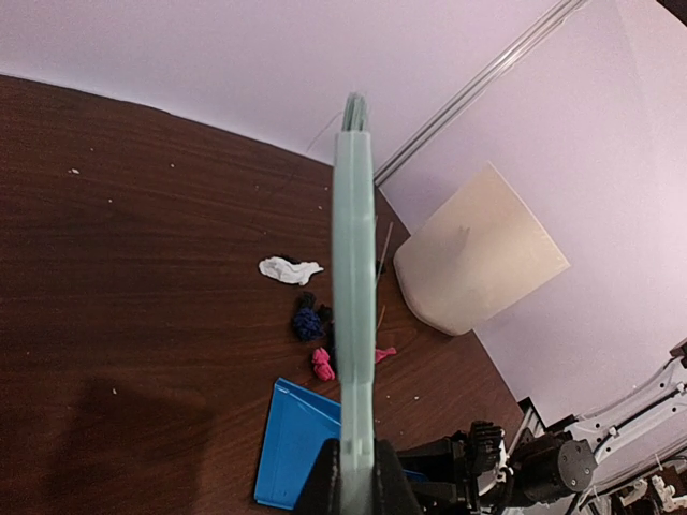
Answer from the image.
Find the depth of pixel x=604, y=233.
67.7 cm or so.
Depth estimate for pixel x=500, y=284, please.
Maybe 56.0 cm.
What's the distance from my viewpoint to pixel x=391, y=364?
About 48.6 cm from the camera.
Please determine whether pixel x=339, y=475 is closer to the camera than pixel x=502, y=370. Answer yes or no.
Yes.
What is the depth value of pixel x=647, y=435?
Close to 58.0 cm.
